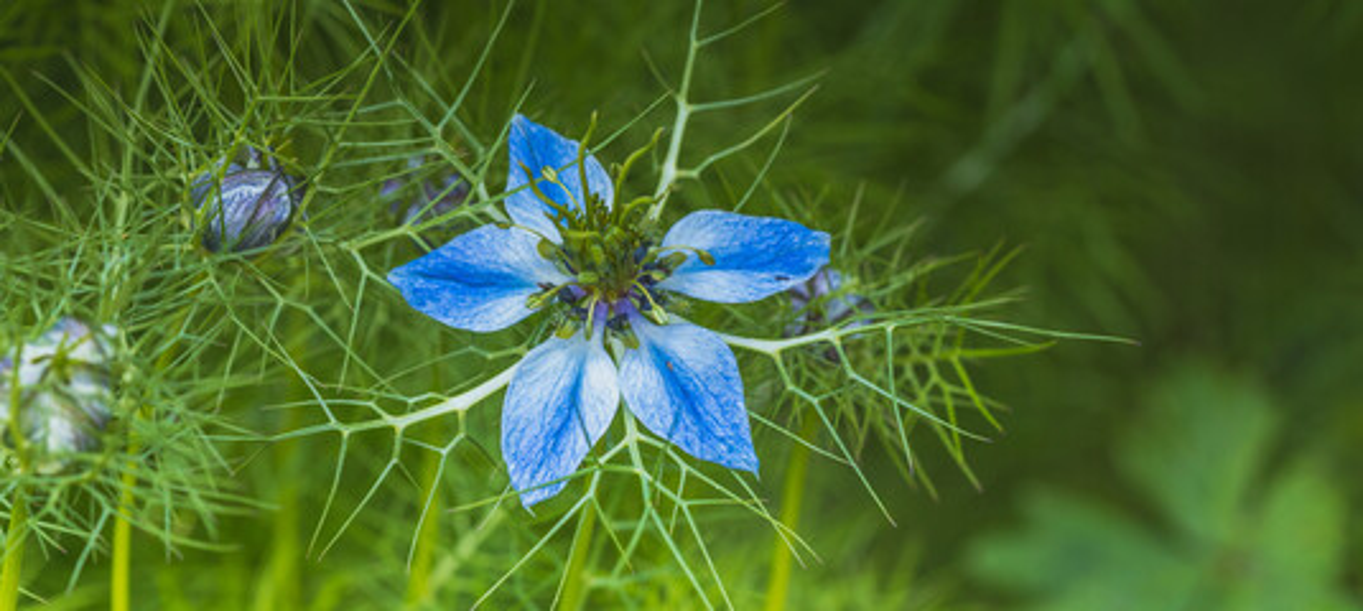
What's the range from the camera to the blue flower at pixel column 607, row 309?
Looks like 19.6 cm.
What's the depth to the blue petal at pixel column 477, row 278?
Maybe 19.4 cm.
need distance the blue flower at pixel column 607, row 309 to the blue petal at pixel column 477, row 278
I get 1.2 cm.
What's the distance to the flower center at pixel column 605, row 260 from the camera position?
Roughly 19.4 cm from the viewpoint.
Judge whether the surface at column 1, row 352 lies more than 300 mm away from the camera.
no
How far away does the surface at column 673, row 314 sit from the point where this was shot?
19.9 cm or so.
